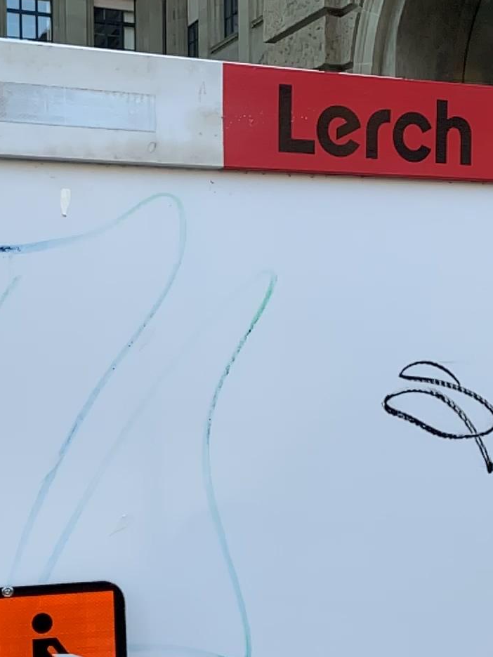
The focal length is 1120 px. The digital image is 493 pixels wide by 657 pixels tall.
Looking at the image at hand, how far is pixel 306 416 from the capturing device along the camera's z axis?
1661mm

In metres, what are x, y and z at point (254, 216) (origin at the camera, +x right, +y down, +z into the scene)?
(0.01, -0.16, 1.61)

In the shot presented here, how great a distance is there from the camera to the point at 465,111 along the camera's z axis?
5.75 ft

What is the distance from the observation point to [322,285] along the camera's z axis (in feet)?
5.50

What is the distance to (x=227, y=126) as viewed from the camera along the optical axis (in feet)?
5.23

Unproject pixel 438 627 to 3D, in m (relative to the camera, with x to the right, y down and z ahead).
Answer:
(0.30, 0.46, 1.76)

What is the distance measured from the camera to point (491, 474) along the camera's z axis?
1.81 metres

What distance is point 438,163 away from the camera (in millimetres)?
1750

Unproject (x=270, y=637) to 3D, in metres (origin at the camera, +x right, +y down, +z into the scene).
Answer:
(0.03, 0.44, 1.61)

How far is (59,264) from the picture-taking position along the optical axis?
58.4 inches

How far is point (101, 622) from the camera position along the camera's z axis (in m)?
1.45

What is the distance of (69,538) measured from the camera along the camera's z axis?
1.48 metres

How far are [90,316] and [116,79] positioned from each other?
1.05ft
